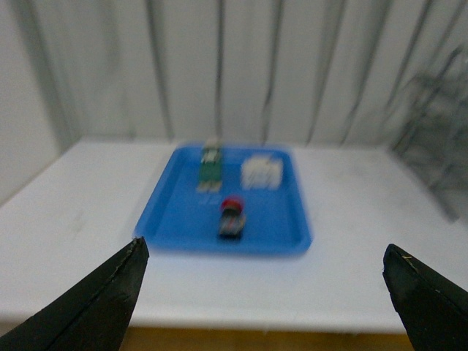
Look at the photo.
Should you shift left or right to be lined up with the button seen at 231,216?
left
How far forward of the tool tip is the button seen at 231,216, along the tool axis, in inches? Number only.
11.4
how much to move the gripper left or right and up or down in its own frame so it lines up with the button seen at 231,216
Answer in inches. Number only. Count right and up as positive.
-0.5, -8.2
